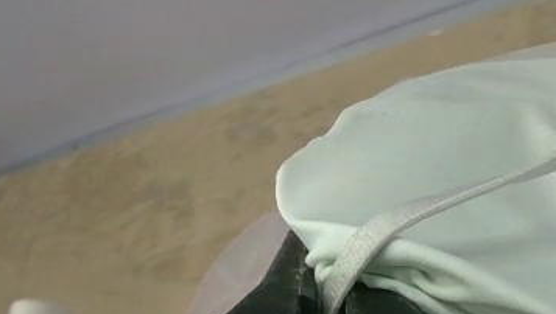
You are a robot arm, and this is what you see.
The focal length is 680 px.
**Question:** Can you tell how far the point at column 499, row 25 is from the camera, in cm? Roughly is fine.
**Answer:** 55 centimetres

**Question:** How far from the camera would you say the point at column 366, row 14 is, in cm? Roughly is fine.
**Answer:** 61 centimetres

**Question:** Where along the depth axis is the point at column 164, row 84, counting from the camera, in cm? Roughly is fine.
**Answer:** 71 centimetres

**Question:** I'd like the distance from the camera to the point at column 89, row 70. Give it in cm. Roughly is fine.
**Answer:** 69 centimetres

